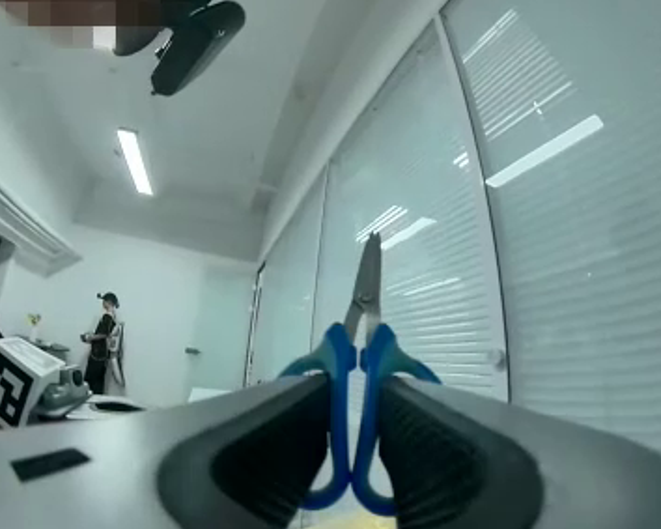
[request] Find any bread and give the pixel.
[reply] I can't see the bread here.
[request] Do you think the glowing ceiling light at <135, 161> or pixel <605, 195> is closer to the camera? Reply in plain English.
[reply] Of the glowing ceiling light at <135, 161> and pixel <605, 195>, nearest the camera position is pixel <605, 195>.
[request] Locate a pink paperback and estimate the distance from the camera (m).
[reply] I don't see any pink paperback in this image.
